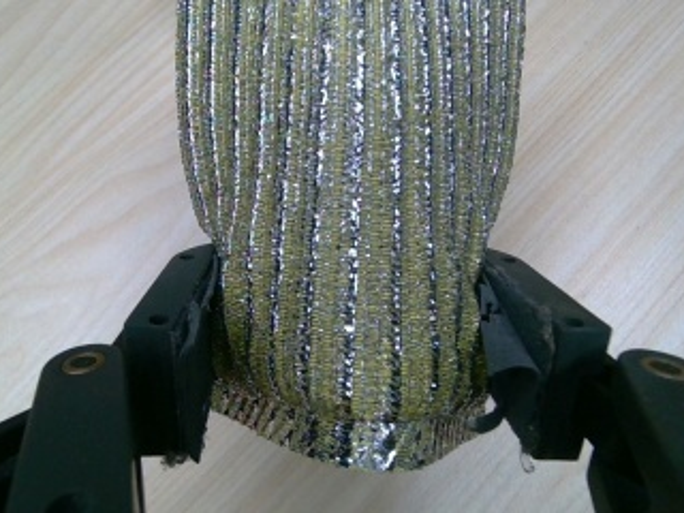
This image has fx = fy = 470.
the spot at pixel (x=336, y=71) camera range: 3.0in
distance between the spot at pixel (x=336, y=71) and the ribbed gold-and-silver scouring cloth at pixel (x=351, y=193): 0.8in
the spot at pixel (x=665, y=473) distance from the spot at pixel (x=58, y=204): 8.3in
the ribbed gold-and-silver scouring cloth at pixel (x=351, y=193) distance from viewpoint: 3.1in
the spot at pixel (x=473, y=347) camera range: 3.3in
